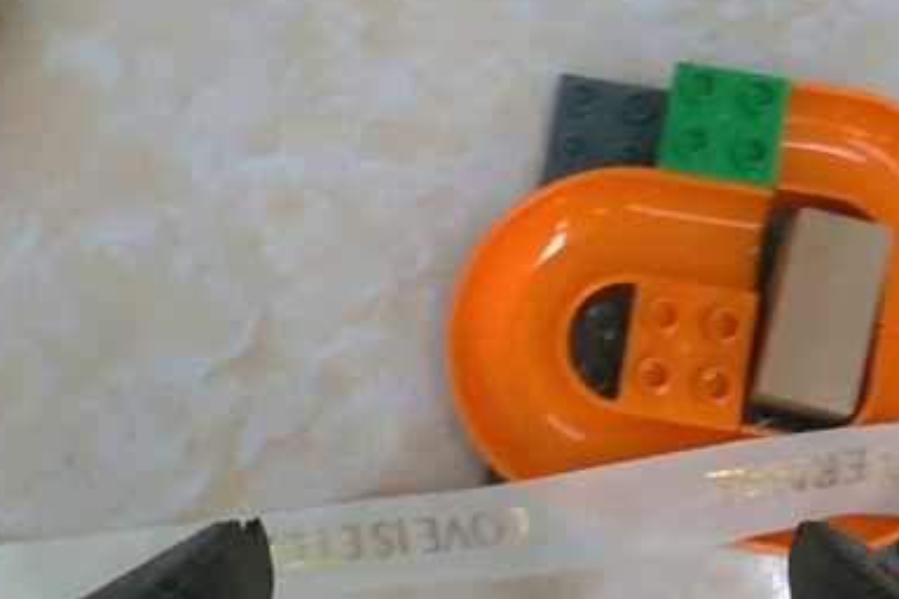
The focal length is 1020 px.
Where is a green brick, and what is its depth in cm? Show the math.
Location: (724, 104)
Opposite edges: (665, 114), (780, 133)
Apparent span = sqrt((780 - 665)**2 + (133 - 114)**2) = 117 px
Real span ~ 3.1 cm
Depth = focal length * real span / apparent span = 1020 * 3.1 / 117 = 27.0 cm
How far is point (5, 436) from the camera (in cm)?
29.4
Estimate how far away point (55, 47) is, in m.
0.309
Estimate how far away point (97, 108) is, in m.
0.306
